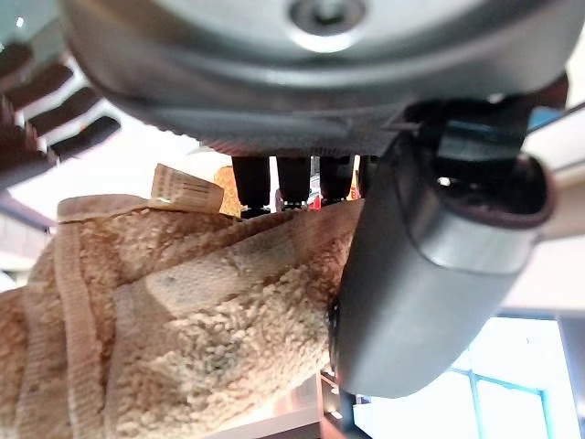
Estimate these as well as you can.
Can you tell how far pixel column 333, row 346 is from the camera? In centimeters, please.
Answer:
about 10.7 centimeters
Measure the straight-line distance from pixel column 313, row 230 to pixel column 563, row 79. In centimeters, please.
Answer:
about 8.1 centimeters
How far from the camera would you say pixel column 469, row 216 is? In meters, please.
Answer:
about 0.047 meters
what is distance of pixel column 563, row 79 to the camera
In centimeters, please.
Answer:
about 5.3 centimeters
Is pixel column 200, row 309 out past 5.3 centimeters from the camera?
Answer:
yes
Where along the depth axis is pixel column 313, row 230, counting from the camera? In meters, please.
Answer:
about 0.113 meters
